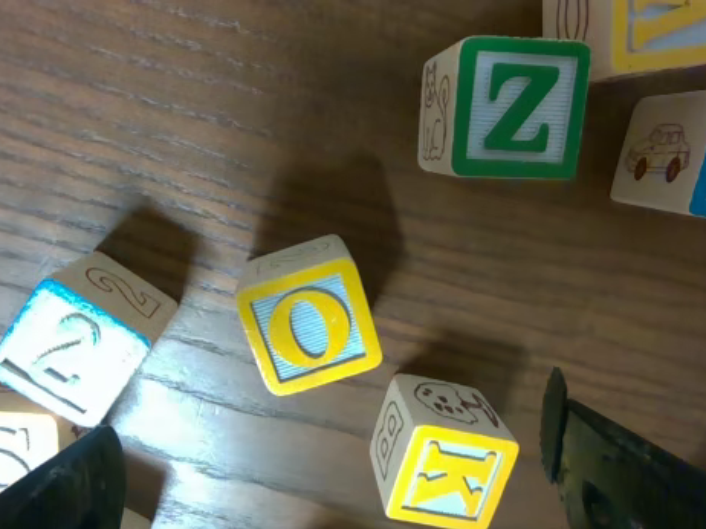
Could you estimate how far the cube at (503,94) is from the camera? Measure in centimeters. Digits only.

11.0

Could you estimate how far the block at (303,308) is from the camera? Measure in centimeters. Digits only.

12.1

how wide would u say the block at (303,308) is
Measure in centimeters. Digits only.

3.0

